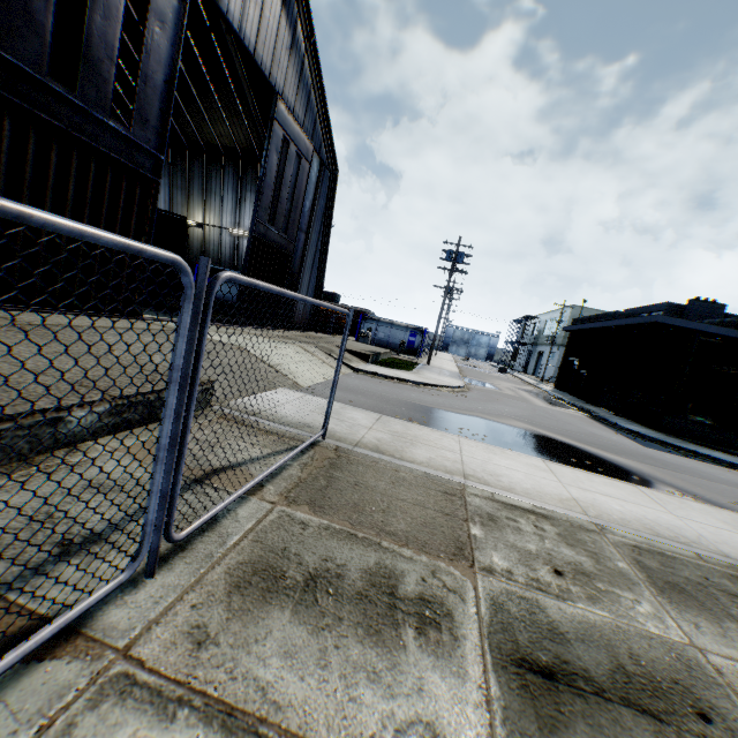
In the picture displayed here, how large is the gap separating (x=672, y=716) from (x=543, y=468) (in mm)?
5317

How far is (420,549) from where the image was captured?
12.0 feet

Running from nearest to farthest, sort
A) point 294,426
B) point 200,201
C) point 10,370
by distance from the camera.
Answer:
point 10,370 < point 294,426 < point 200,201

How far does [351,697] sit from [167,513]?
1634 mm

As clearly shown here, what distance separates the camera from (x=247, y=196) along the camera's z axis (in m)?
26.6

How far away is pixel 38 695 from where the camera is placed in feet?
5.71

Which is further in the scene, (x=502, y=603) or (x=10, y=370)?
(x=10, y=370)

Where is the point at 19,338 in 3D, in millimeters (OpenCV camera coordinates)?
(-5820, -508, 6137)

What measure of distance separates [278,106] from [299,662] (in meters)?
20.1

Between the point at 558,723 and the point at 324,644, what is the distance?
1467mm

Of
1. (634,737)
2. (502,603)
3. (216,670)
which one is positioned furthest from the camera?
(502,603)

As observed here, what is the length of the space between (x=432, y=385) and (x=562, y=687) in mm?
15144

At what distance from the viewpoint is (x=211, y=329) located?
46.1ft

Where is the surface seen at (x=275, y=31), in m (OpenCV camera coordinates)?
(-3.92, -14.08, 15.40)

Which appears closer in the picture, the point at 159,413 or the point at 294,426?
the point at 159,413

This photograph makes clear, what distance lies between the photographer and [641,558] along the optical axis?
457 cm

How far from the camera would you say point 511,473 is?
672cm

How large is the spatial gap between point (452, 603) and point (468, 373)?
31.4 m

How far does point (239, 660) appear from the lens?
2133 millimetres

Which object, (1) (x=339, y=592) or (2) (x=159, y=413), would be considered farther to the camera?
(2) (x=159, y=413)

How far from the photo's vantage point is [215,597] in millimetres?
2523

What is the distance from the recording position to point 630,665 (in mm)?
2781

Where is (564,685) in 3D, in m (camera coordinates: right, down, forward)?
(1.31, 2.12, 2.47)
